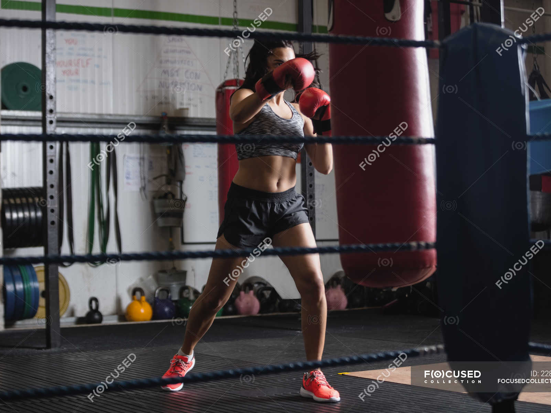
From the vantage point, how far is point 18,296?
4.64 metres

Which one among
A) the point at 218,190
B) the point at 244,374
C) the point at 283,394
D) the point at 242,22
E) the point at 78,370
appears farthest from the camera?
the point at 242,22

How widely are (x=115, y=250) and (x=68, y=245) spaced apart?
428 mm

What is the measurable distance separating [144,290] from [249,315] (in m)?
1.04

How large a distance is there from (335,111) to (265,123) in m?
0.27

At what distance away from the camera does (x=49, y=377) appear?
254 centimetres

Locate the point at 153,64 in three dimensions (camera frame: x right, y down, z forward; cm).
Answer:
(-121, -140, 578)

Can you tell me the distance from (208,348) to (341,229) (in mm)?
1586

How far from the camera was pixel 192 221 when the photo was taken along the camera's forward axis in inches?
229

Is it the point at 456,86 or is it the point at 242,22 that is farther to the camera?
the point at 242,22

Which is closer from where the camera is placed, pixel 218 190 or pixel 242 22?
pixel 218 190

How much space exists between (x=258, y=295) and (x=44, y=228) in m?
2.65

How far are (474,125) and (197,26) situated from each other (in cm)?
547

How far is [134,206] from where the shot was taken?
18.5 feet

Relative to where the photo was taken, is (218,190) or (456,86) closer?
(456,86)

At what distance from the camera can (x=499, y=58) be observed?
3.90ft

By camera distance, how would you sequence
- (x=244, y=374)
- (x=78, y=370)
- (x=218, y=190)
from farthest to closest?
(x=218, y=190)
(x=78, y=370)
(x=244, y=374)

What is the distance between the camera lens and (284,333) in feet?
13.4

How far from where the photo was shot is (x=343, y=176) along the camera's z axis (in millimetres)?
1981

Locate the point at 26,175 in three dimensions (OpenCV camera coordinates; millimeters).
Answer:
(-2241, -280, 5264)

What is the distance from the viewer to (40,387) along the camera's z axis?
233 cm

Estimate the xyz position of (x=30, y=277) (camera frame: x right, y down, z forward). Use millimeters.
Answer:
(-2006, 583, 4804)

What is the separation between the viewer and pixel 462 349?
117cm
